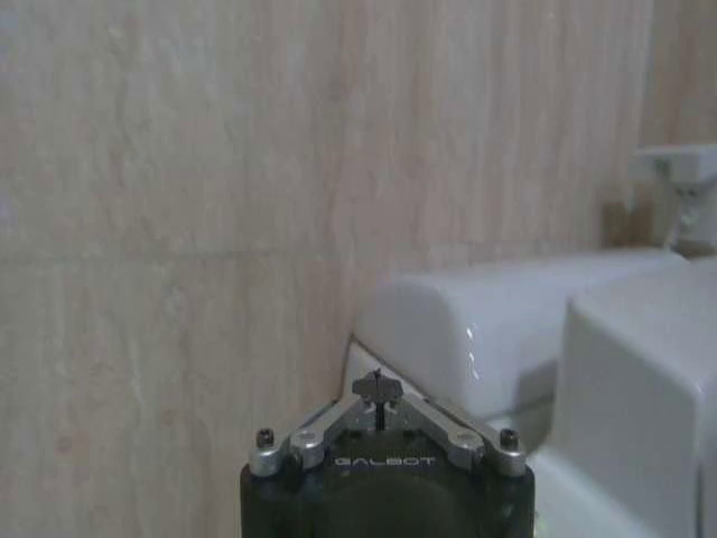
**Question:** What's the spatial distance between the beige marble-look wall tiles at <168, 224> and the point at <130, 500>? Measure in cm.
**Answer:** approximately 17.3 cm

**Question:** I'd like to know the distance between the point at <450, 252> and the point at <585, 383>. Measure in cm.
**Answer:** approximately 27.7 cm

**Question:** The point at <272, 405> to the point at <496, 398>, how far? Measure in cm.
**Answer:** approximately 21.1 cm

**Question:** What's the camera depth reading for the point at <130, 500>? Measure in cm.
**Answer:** approximately 29.9 cm

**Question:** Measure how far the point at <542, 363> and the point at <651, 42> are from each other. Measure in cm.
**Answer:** approximately 72.6 cm

